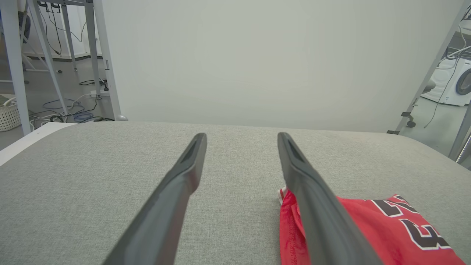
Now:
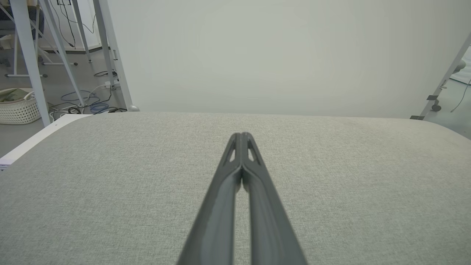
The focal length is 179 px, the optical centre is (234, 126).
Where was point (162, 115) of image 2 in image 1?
[154, 125]
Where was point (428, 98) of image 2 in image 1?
[402, 115]
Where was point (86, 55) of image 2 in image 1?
[72, 63]
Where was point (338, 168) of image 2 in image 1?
[321, 176]
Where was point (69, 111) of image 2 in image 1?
[51, 119]
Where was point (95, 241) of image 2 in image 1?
[89, 246]
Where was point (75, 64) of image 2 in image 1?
[59, 71]
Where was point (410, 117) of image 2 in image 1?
[387, 131]
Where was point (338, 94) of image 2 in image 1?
[321, 109]
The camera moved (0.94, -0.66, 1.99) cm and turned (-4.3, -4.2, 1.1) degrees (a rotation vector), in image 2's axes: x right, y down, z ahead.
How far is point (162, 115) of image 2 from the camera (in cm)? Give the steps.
In image 1: (154, 125)
Lens distortion: small
Corrected for the turn = (154, 125) rotated by (4.3, 4.2, -1.1) degrees = (169, 113)
Disparity in x = 169 - 162 = 7 px, too small to triangulate
Depth by eye ≈ 44.3 cm
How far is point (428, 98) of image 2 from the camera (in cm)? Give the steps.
In image 1: (402, 115)
Lens distortion: too large to triangulate
Depth by eye ≈ 66.8 cm
